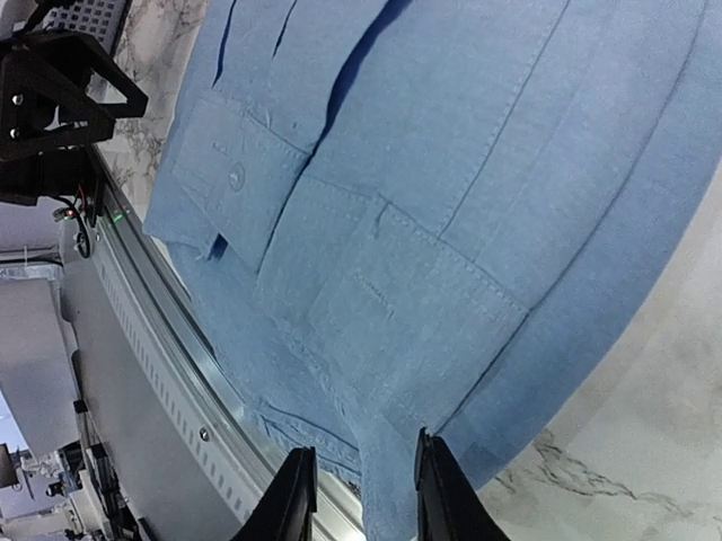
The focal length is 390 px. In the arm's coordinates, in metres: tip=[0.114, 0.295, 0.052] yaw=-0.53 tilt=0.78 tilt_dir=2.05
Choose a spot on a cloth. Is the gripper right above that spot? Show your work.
Cloth: at (422, 205)
Going straight down, the gripper lands at: (410, 427)
Gap right in the picture ~ 0.000 m
Gap up in the picture ~ 0.069 m
Picture right, in the arm's axes = (cos(yaw), sin(yaw)) = (cos(-0.53), sin(-0.53)) = (0.863, -0.506)
Picture up, in the arm's axes = (-sin(yaw), cos(yaw)) = (0.506, 0.863)
Move = gap right * picture right + gap up * picture up = 0.000 * (0.863, -0.506) + 0.069 * (0.506, 0.863) = (0.035, 0.060) m
Goal = tip + move = (0.114, 0.295) + (0.035, 0.060) = (0.149, 0.355) m
Length of the move = sqrt(0.035**2 + 0.060**2) = 0.069 m
Lined up (within 0.02 m)? 0.069 >= 0.02, so no
